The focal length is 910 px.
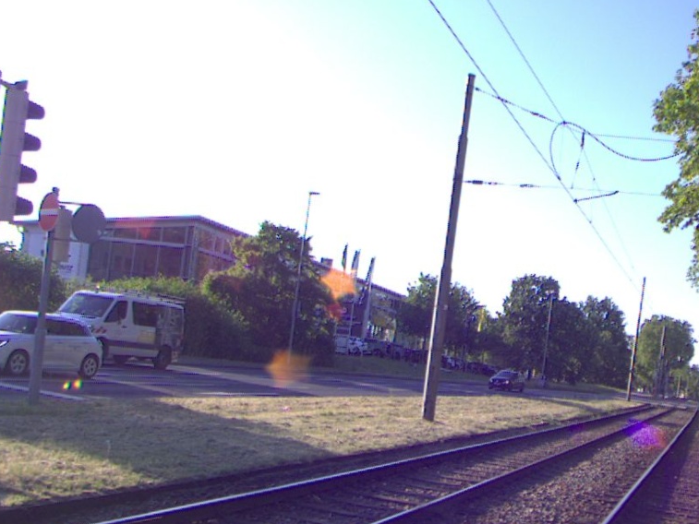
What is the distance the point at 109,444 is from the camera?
37.4 ft

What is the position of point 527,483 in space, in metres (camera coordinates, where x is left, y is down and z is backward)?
(-2.86, 3.41, -14.12)

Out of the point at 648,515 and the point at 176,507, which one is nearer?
the point at 176,507

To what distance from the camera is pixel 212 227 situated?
7692 centimetres

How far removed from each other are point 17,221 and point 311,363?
51185mm

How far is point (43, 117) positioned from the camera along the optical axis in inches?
330

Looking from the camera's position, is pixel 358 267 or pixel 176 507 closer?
pixel 176 507

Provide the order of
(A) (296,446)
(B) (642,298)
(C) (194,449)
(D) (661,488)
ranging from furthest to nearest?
1. (B) (642,298)
2. (D) (661,488)
3. (A) (296,446)
4. (C) (194,449)

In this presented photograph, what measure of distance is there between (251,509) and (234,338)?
138 ft

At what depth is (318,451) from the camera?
13.8 metres

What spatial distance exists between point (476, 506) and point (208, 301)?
38.8 metres

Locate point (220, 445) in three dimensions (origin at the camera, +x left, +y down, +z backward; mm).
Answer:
(1781, 2472, -12753)

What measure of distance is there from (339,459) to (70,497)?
5.81m

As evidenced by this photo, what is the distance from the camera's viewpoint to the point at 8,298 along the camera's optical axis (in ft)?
115

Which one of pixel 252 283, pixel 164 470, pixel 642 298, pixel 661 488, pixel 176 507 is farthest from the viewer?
pixel 642 298

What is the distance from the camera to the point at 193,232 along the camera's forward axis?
249ft

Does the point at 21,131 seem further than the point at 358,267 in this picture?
No

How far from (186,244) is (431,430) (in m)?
58.6

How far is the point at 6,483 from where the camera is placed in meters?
8.16

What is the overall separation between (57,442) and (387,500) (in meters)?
3.95

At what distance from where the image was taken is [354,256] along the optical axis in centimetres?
6956

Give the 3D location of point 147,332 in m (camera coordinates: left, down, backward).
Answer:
(7.03, 2.47, -32.99)

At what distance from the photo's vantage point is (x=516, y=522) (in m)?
9.99
